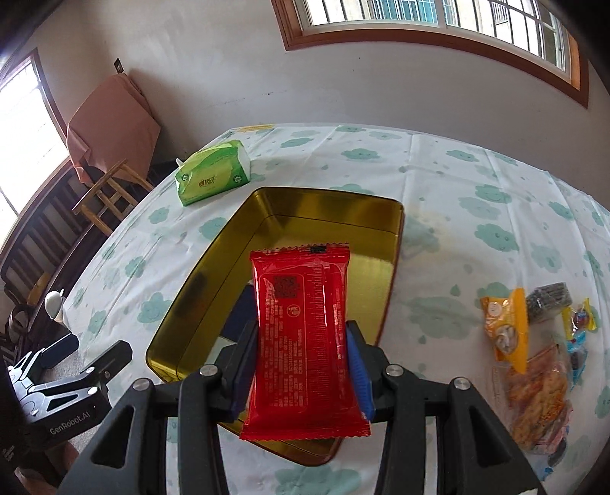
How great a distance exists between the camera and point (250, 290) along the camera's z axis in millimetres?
222

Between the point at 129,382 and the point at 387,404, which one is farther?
the point at 129,382

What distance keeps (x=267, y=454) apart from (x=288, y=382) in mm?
113

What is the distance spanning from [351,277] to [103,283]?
43.2cm

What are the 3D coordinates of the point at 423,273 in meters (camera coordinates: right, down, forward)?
(0.124, 0.011, 0.214)

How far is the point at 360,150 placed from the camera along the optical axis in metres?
0.379

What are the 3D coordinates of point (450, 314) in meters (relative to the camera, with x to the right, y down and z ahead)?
(0.140, 0.048, 0.182)

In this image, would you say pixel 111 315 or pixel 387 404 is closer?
pixel 387 404

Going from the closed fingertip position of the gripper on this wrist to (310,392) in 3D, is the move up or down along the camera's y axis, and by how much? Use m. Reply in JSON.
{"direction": "down", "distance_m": 0.023}

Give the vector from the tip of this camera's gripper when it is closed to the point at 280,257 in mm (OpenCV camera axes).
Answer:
(-13, -40, 5)

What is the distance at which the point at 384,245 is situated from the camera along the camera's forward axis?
0.245 m

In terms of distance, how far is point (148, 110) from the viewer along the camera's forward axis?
150.7 centimetres

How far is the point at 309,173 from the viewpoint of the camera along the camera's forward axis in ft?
1.186

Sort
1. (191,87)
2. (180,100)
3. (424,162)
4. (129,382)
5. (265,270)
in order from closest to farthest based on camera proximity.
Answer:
(265,270) → (129,382) → (424,162) → (191,87) → (180,100)

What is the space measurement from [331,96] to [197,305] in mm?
1187

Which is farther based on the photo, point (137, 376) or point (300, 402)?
point (137, 376)

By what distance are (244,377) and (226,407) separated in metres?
0.019

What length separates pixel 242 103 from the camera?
3.961ft

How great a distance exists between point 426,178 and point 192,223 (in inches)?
14.85

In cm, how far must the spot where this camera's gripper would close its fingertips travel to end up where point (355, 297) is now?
10.2

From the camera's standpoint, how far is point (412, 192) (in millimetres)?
288

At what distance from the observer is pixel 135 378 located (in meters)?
0.202

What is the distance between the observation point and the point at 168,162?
6.698 feet

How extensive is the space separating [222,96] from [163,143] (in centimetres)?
108.7

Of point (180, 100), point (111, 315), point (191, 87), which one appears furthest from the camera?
point (180, 100)

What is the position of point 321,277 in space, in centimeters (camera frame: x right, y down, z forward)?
(1.2, 0.8, 12.8)

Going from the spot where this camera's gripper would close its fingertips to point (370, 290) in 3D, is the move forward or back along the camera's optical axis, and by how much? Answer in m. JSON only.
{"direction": "forward", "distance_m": 0.089}
